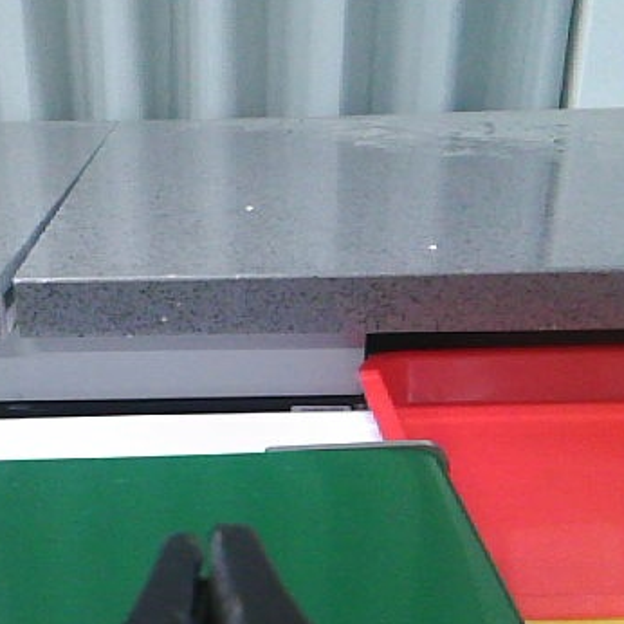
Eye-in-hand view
As a diptych made by cutting this image in two, which panel shows the part of the red tray seen at column 617, row 469, right or left?
Right
Would a gripper entering from the left border of the photo reach the red tray seen at column 617, row 469 sooner than one entering from the right border?
No
